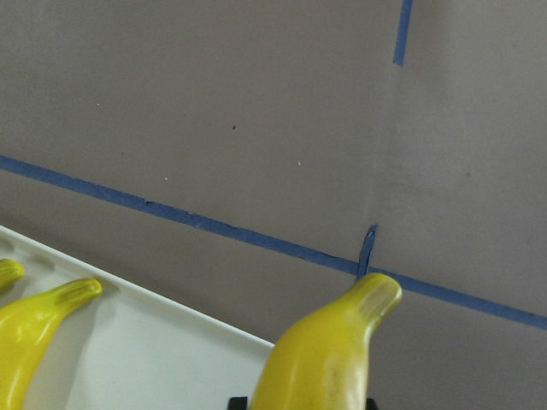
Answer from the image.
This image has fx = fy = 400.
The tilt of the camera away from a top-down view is 24 deg.
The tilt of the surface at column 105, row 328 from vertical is 89 deg.
